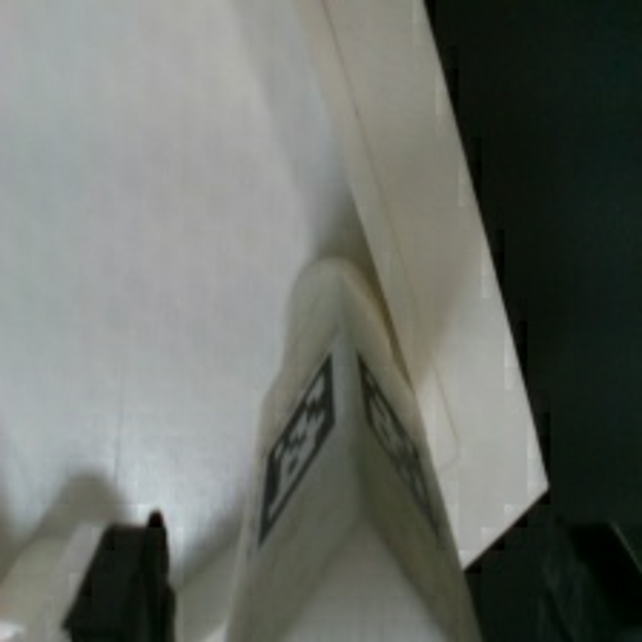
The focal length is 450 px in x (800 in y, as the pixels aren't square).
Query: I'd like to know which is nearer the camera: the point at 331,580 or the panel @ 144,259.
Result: point at 331,580
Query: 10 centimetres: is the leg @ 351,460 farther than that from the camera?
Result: no
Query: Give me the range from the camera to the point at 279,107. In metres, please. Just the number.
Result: 0.137
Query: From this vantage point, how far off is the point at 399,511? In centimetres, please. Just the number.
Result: 7.3
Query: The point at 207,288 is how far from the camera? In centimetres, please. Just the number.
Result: 14.6
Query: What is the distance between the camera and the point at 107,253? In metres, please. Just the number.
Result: 0.143
